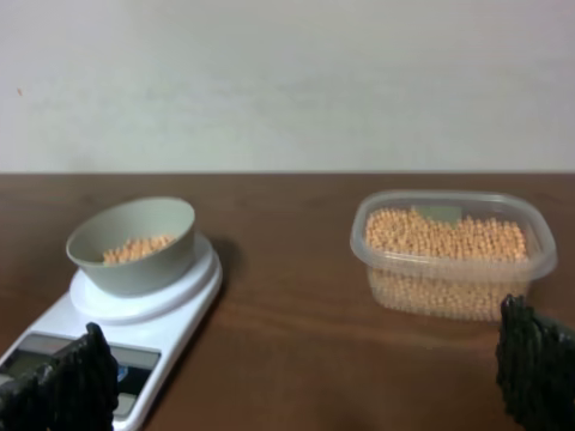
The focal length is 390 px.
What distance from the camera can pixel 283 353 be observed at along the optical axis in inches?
13.02

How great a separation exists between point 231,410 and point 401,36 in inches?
19.33

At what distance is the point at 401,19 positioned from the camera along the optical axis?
0.511 meters

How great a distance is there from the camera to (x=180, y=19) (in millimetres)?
589

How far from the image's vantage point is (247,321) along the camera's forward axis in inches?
14.52

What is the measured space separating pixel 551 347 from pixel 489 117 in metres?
0.547

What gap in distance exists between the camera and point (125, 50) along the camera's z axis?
638mm

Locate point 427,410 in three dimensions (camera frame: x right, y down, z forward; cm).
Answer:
(9.8, 13.7, 27.1)

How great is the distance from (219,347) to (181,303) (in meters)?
0.055

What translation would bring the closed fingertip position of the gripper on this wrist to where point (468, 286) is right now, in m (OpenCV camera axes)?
(0.143, 0.022, 0.211)

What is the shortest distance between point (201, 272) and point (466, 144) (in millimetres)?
424

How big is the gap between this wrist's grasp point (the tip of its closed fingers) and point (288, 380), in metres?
0.232

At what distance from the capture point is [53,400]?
7.7cm

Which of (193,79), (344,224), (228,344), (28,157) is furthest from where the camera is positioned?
(28,157)

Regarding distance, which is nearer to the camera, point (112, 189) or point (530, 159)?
point (530, 159)

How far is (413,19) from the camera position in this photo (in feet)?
1.663

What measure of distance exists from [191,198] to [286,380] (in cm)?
38.8

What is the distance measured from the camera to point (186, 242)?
0.361 m

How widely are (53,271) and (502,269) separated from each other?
0.494 meters

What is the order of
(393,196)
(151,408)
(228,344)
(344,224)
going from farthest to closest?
(344,224), (393,196), (228,344), (151,408)

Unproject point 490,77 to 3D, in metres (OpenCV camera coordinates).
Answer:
(0.273, -0.186, 0.515)

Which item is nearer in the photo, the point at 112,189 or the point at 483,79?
the point at 483,79

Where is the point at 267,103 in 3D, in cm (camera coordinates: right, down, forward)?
(-3.1, -17.7, 61.6)

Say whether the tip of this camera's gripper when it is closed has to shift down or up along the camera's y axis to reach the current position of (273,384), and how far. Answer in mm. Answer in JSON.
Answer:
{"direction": "down", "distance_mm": 99}

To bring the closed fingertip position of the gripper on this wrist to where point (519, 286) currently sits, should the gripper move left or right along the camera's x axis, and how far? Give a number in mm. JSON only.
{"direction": "right", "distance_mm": 177}

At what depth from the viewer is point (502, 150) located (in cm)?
55.7

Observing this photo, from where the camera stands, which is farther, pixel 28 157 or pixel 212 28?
pixel 28 157
